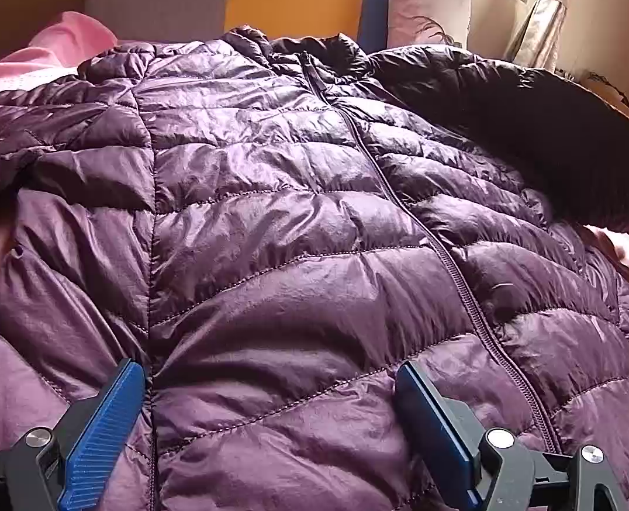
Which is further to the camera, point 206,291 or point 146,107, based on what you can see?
point 146,107

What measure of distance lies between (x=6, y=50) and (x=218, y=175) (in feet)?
3.891

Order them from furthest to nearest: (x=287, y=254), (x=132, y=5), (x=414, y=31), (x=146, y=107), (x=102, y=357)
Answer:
(x=414, y=31) > (x=132, y=5) > (x=146, y=107) > (x=287, y=254) > (x=102, y=357)

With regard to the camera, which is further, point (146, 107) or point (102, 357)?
point (146, 107)

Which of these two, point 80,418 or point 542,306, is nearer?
point 80,418

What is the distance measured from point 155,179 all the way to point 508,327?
16.5 cm

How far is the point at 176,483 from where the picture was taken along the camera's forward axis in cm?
7.9

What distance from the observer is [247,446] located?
88 millimetres

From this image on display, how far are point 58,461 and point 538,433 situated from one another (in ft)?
0.502

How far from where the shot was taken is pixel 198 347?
10.4 centimetres

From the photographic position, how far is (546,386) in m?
0.117

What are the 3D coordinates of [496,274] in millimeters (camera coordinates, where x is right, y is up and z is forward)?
(82, -7, 147)

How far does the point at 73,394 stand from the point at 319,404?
0.254 feet

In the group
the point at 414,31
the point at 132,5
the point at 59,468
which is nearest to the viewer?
the point at 59,468

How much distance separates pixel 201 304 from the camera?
4.46 inches

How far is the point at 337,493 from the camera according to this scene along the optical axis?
0.265 ft

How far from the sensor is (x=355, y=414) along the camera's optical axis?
9.9cm

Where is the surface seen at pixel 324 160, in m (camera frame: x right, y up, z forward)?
(0.006, 0.049, 0.182)

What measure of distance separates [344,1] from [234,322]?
1052 mm

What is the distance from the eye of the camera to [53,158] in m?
0.134

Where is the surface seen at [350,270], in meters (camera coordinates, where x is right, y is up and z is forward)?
(0.013, -0.006, 0.130)

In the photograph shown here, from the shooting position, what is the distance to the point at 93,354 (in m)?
0.097

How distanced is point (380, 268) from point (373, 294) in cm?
1.3
